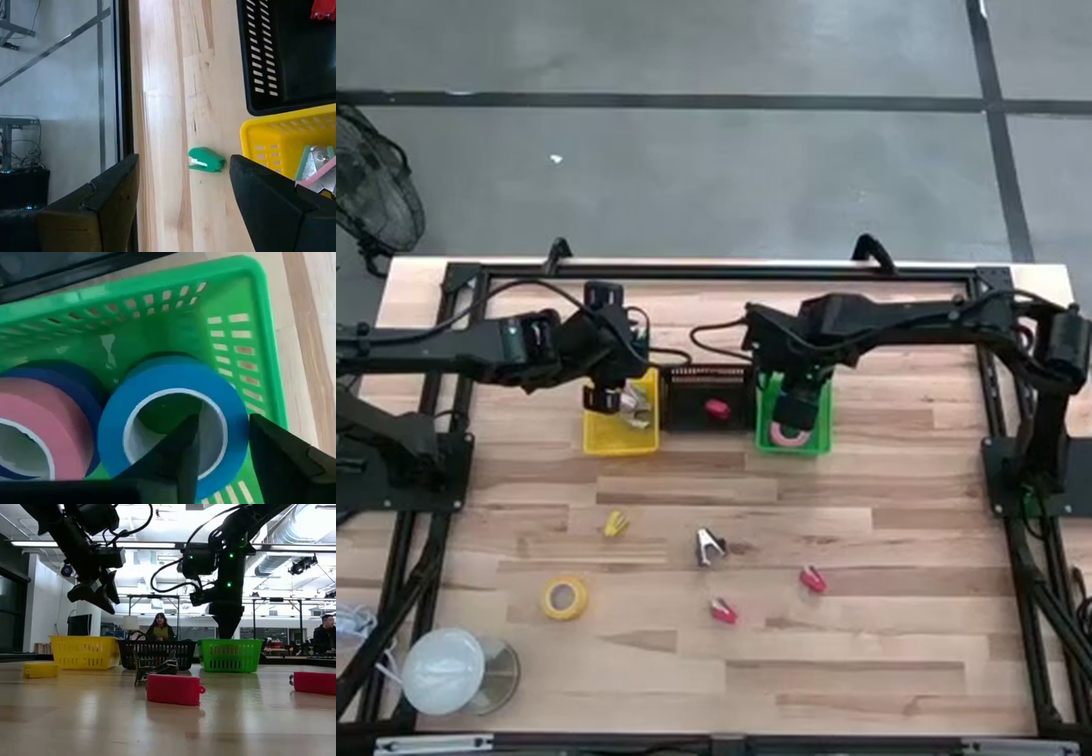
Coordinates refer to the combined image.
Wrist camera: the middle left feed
The fingertips would draw level with the blue tape seen at column 171, row 415 after a forward move of four centimetres.
With the gripper as reference, the blue tape seen at column 171, row 415 sits to the left.
The pink tape seen at column 5, row 415 sits nine centimetres from the camera.
The gap from the gripper tips to the darker blue roll seen at column 76, row 388 is around seven centimetres.
For alignment with the pink tape seen at column 5, row 415, the direction of travel is left.
Pointing the TCP at the pink tape seen at column 5, row 415 means moving it in the image up.
